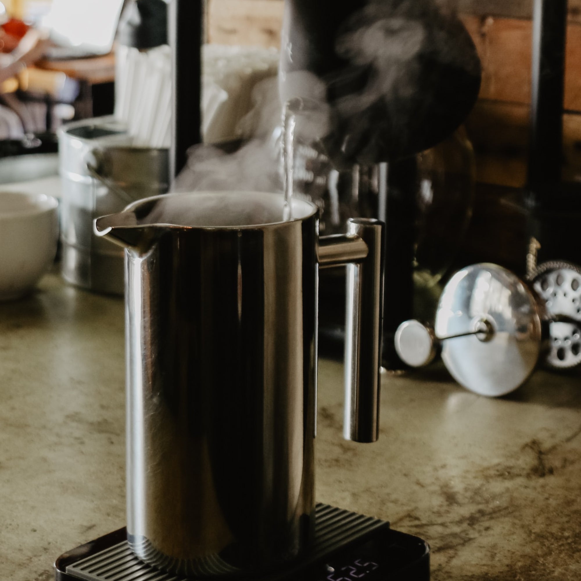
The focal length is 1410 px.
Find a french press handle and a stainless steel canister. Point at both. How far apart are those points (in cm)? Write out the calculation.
French press handle: pixel (360, 320), depth: about 73.9 cm
Stainless steel canister: pixel (234, 373), depth: about 69.3 cm
Difference in the image plane: about 6.9 cm
Depth difference = 73.9 - 69.3 = 4.6 cm
Straight-line distance = sqrt(difference in the image plane^2 + depth difference^2) = sqrt(6.9^2 + 4.6^2) = 8.3 cm
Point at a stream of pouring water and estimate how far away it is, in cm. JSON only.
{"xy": [287, 157], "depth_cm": 79.4}
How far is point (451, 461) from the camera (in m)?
0.943
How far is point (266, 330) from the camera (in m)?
0.697
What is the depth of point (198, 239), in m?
0.681
